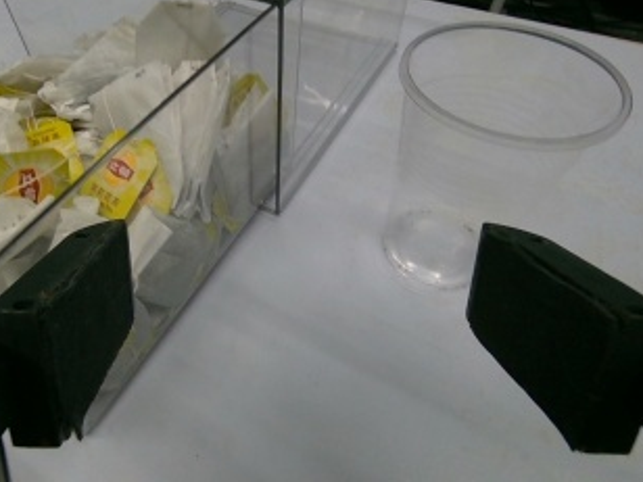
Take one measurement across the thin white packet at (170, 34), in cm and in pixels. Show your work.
Actual size ≈ 3.7 cm
Endpoints: (136, 34), (224, 34)
Size in pixels = 224 - 136 = 88 px
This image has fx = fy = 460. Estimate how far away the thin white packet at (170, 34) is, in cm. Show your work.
Distance from the camera = focal length * actual size / size in pixels = 460 * 3.7 / 88 = 19.3 cm
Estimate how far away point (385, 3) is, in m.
0.27
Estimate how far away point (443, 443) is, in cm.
16.6
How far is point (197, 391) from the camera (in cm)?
17.9
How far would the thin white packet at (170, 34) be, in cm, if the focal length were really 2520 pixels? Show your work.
Distance from the camera = focal length * actual size / size in pixels = 2520 * 3.7 / 88 = 106.0 cm
